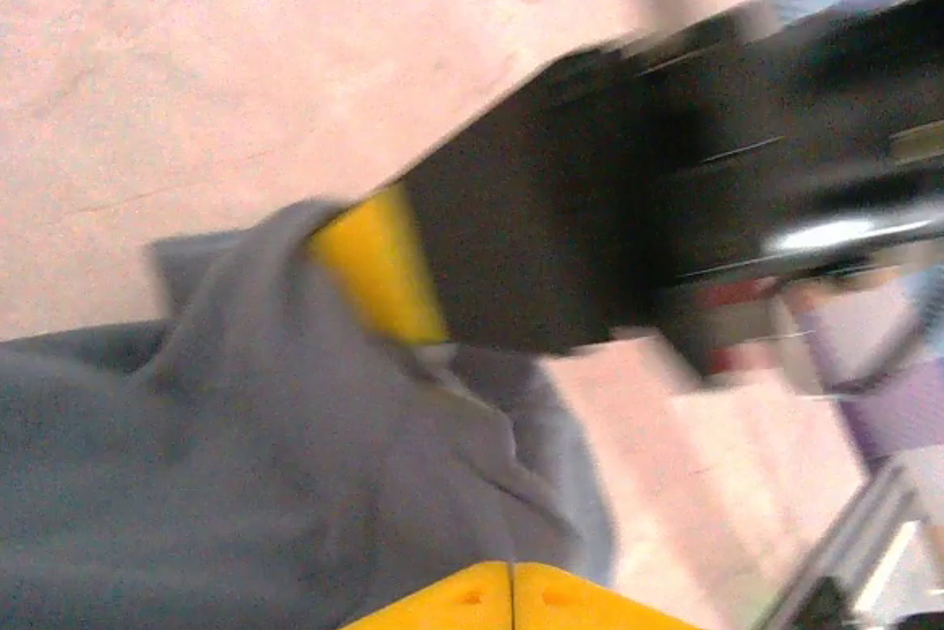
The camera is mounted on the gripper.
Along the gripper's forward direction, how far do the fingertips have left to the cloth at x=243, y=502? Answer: 12.5 cm
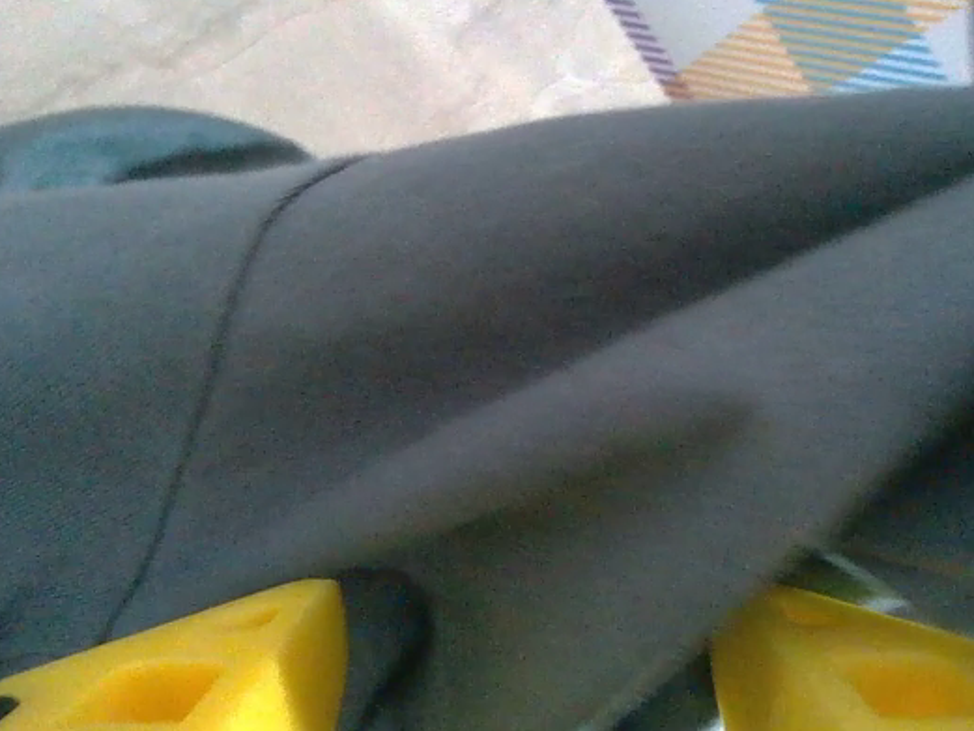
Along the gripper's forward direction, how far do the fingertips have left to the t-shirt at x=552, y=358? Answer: 0.9 cm
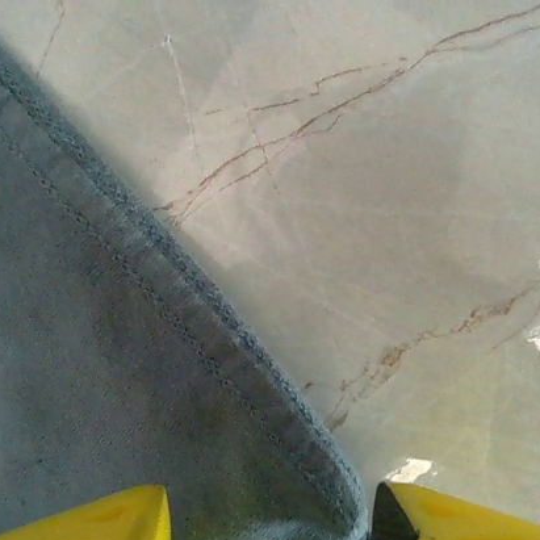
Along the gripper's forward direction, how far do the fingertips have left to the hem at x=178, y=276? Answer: 2.3 cm
